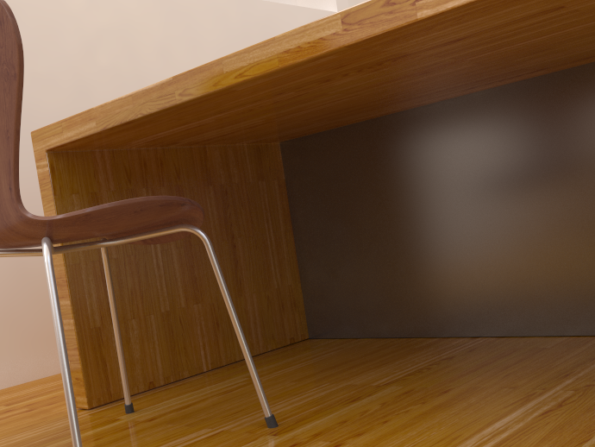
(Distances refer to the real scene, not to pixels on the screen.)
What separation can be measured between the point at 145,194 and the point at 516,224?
2.78 feet

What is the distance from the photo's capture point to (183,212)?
4.07 ft

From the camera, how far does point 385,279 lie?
6.41 feet

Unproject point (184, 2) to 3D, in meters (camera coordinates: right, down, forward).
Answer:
(-0.40, -0.78, 2.72)

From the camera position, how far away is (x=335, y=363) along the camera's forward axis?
173 centimetres

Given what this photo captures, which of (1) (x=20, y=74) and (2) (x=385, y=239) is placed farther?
(2) (x=385, y=239)

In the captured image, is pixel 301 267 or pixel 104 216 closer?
pixel 104 216

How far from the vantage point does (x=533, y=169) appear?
1.67 m

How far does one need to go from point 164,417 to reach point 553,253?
886 millimetres

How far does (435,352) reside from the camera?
5.54 feet

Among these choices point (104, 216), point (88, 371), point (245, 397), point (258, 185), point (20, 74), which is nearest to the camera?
point (20, 74)

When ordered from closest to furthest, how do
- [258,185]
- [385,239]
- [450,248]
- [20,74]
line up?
[20,74] < [450,248] < [385,239] < [258,185]

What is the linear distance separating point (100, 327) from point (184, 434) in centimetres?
46

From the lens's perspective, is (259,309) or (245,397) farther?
(259,309)

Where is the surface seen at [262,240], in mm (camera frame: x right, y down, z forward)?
(-94, 46, 2054)

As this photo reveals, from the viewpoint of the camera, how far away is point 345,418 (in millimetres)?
1241

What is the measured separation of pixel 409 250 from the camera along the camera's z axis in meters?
1.90

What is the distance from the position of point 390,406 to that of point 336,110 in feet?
2.27

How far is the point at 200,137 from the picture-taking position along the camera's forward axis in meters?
1.78

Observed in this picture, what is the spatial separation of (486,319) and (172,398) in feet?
2.42

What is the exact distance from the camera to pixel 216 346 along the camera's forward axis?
1892mm

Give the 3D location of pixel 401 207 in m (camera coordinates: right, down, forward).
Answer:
(0.26, -0.04, 1.90)

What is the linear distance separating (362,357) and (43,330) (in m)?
0.98
